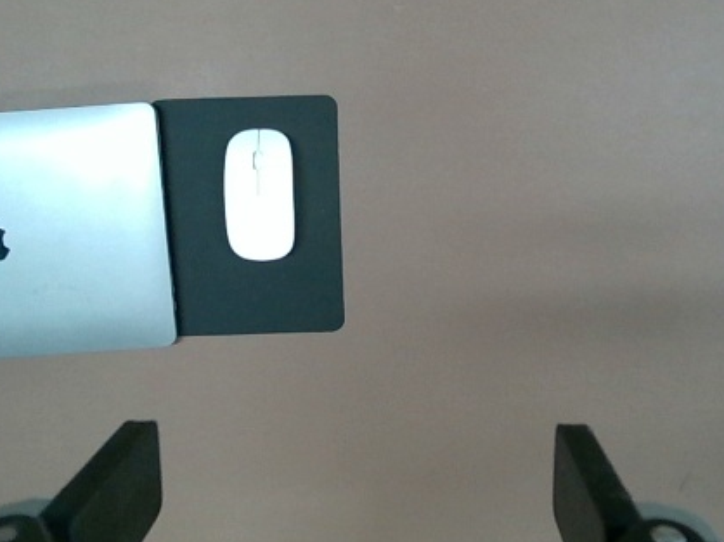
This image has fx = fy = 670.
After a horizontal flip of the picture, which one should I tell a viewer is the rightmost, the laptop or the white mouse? The laptop
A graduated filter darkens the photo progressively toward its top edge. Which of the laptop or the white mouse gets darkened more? The white mouse
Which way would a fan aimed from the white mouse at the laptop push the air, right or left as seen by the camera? Left
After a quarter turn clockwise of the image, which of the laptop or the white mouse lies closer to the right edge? The white mouse
